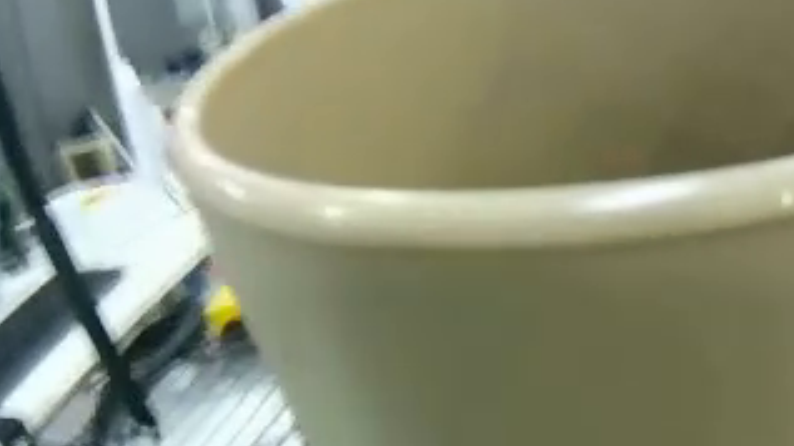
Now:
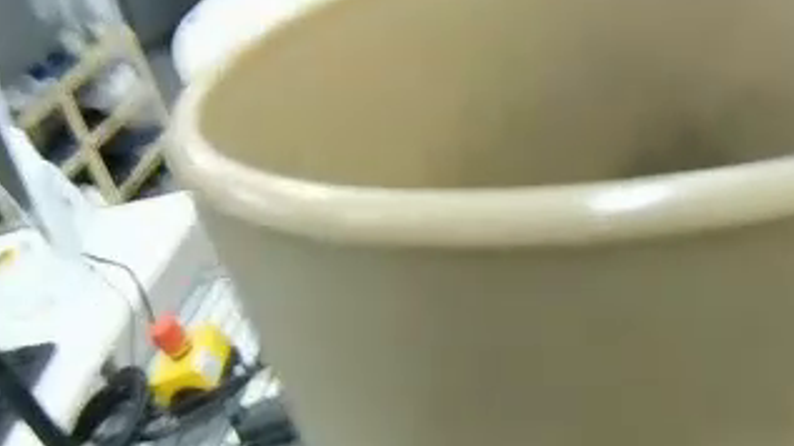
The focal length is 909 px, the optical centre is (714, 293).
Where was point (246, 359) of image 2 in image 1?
hidden
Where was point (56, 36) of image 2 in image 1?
[194, 35]
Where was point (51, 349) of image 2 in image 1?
[117, 276]
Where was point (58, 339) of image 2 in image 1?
[128, 268]
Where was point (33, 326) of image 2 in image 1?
[109, 254]
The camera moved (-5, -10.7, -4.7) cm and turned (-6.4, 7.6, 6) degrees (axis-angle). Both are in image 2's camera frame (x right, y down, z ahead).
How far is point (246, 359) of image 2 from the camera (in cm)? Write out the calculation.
Match in image 1: hidden, so can't triangulate
Depth by eye ≈ 86.9 cm
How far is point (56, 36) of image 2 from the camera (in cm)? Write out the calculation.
Match in image 1: (194, 35)
Lens distortion: too large to triangulate
Depth by eye ≈ 261.6 cm
